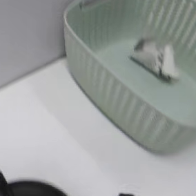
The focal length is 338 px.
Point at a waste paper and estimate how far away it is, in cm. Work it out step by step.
Pixel: (155, 56)
Edges: (149, 72), (168, 45)
Apparent size = sqrt((168 - 149)^2 + (72 - 45)^2) = 33 px
Actual size: about 4.0 cm
Depth = focal length * actual size / apparent size = 338 * 4.0 / 33 = 41.0 cm
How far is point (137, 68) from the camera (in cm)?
45.0
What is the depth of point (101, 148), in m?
0.383
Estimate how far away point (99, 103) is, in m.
0.396
